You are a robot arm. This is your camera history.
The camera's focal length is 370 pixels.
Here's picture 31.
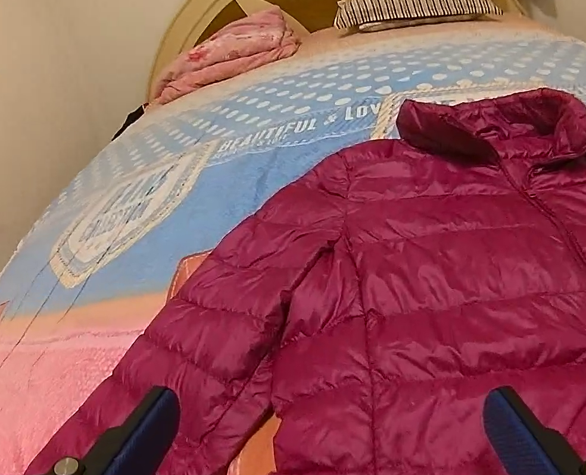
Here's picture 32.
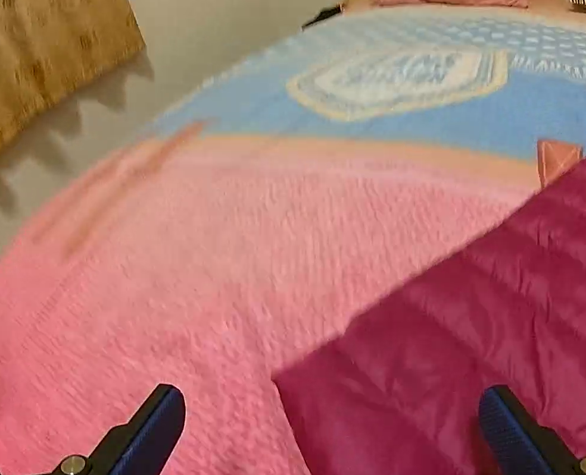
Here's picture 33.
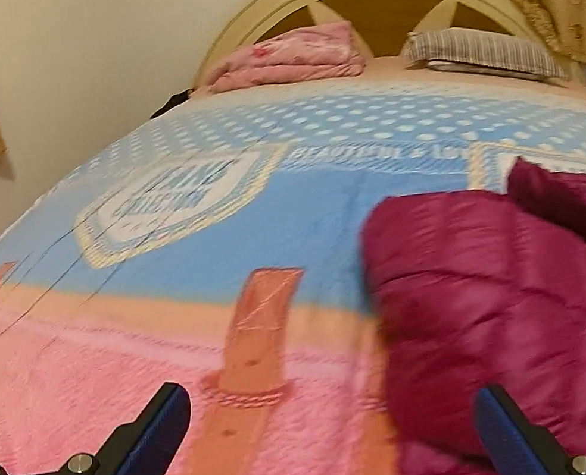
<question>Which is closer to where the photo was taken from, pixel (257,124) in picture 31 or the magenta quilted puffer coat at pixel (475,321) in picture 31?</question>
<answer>The magenta quilted puffer coat at pixel (475,321) in picture 31 is nearer the lens.</answer>
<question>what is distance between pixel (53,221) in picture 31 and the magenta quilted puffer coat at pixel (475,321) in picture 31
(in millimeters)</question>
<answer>Roughly 860 mm in a straight line.</answer>
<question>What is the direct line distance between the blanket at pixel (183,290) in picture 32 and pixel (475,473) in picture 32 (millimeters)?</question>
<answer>Approximately 214 mm.</answer>
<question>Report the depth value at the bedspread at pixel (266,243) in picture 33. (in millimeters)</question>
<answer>It's 371 mm away.</answer>
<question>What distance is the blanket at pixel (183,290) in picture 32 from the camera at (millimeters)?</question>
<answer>I'd estimate 251 mm.</answer>
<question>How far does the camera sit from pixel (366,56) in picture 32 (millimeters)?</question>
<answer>Maybe 591 mm.</answer>
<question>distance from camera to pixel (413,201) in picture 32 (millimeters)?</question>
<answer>256 mm.</answer>
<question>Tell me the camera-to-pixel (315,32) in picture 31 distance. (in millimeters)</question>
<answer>Maybe 1466 mm.</answer>
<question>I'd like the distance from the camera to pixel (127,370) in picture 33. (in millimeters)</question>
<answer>258 mm.</answer>
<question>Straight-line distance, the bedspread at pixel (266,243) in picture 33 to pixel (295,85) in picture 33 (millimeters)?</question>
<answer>They're about 900 mm apart.</answer>
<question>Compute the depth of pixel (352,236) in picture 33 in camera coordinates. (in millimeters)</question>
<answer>Roughly 358 mm.</answer>
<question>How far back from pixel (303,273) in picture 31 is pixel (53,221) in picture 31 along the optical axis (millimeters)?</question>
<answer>My estimate is 469 mm.</answer>
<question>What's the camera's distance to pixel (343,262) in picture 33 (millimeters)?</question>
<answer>The depth is 327 mm.</answer>
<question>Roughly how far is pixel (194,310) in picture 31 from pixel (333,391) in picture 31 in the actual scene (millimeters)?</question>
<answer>Best guess: 146 mm.</answer>
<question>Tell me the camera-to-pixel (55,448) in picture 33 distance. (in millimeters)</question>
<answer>Depth: 197 mm.</answer>
